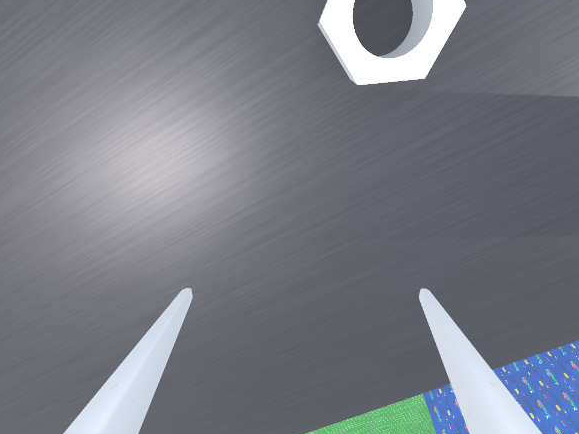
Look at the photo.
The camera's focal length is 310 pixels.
Please report the up or down distance, in the wrist camera image, between the gripper's pointing line and the nut.
About 7.2 cm up.
The gripper needs to line up with the nut; what side-to-side move does that take?
Just about 3.7 cm right.
How far am I from the surface at (31, 266), measured at the fingertips?
My estimate: 15.3 cm.
The nut: still ahead of the fingertips after they advance 7 cm in the direction they face? (Y/N)
N.
So is the surface at (11, 309) left of the fingers, or right of them?
Left, judging by the image.
